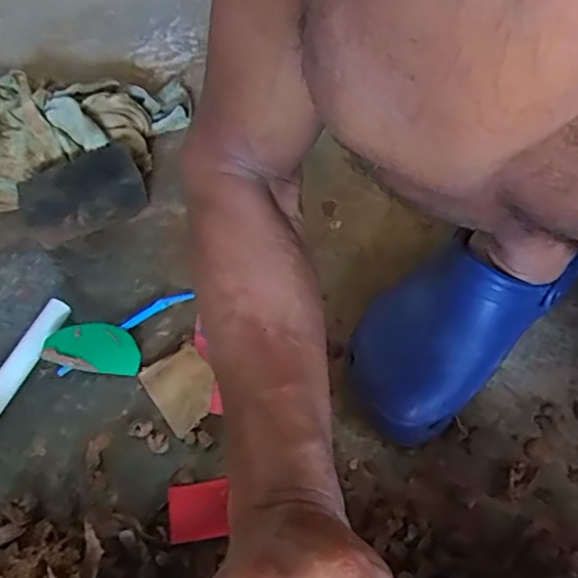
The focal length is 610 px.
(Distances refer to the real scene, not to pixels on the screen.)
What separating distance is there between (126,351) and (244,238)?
234mm

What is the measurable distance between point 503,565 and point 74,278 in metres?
0.454

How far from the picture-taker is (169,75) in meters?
0.790

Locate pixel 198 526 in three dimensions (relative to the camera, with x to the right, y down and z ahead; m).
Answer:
(-0.067, 0.174, 0.449)

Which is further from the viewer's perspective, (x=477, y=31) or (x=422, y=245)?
(x=422, y=245)

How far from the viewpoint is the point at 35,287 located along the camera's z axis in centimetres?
60.8

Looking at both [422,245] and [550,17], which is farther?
[422,245]

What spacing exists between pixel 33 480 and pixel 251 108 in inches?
13.42

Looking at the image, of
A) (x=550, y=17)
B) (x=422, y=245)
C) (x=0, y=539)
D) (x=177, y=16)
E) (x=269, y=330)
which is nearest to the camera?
(x=550, y=17)

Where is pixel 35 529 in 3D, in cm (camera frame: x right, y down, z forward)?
(-18.7, 17.7, 45.1)

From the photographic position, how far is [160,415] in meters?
0.506

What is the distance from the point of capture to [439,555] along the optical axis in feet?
1.352

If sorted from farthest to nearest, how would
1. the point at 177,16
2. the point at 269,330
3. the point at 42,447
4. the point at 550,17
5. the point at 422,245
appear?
the point at 177,16 → the point at 422,245 → the point at 42,447 → the point at 269,330 → the point at 550,17

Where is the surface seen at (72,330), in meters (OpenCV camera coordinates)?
(-0.192, 0.037, 0.543)

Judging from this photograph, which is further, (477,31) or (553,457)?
(553,457)

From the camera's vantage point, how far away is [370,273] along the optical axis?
58.4 cm

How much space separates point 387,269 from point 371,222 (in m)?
0.065

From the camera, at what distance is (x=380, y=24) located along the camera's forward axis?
0.146m

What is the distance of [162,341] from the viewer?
21.95 inches

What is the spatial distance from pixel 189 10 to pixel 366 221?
1.541 ft

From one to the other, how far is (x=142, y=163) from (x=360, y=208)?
0.247m

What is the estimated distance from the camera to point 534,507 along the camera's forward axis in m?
0.448

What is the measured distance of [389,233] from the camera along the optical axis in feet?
2.015
